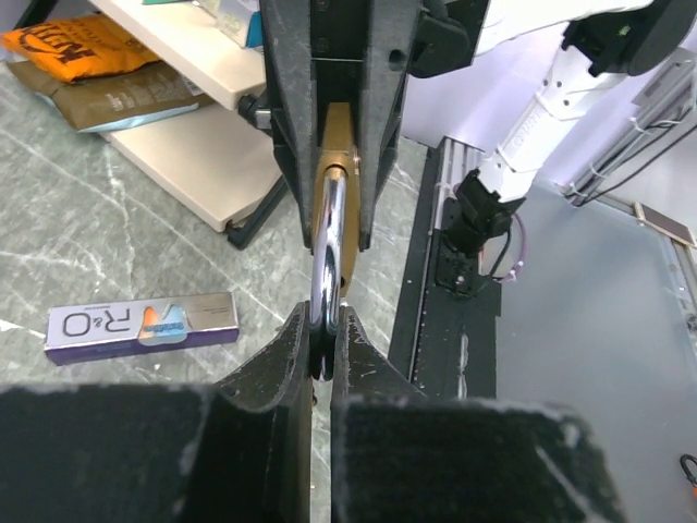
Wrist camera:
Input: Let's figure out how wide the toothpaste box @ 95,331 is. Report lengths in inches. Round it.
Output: about 2in
